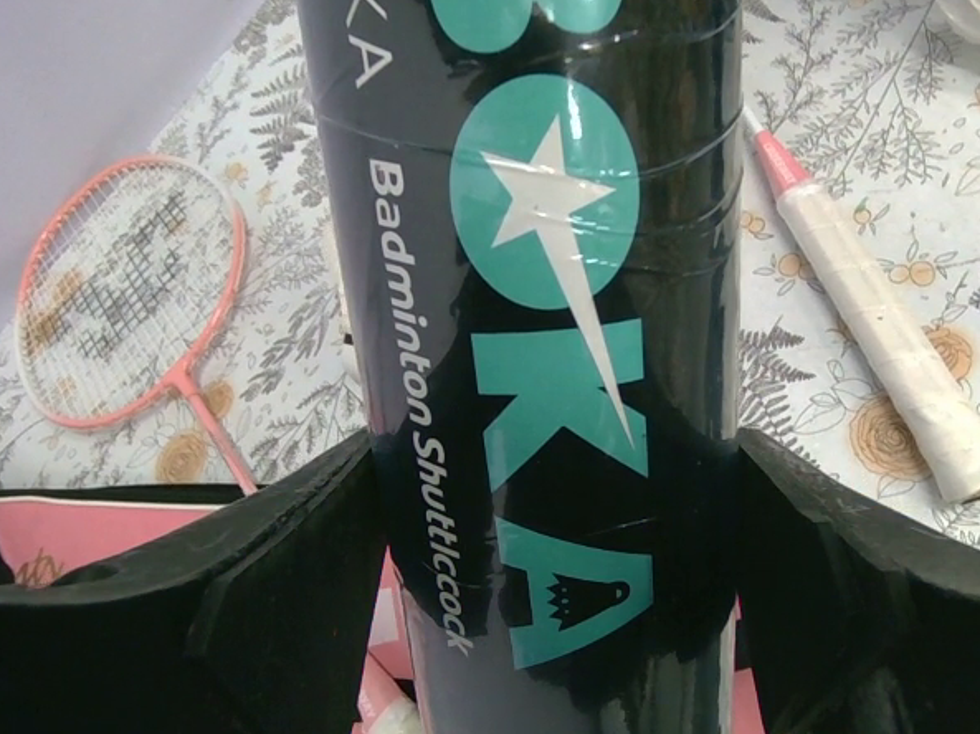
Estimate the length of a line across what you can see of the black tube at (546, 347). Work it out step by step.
Physical size: about 5.8 cm
Opposite edges: (357, 347), (734, 347)
Size in the image = 734 - 357 = 377 px
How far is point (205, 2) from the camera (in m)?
0.577
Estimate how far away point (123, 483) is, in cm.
44.8
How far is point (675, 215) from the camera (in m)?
0.096
